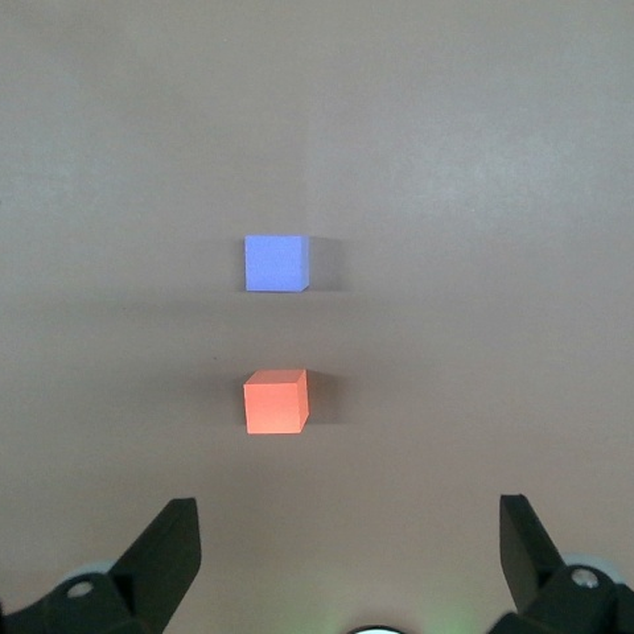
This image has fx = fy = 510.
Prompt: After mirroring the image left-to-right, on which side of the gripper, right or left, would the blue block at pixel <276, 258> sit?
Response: right

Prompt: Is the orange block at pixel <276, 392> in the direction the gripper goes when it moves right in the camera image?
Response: no

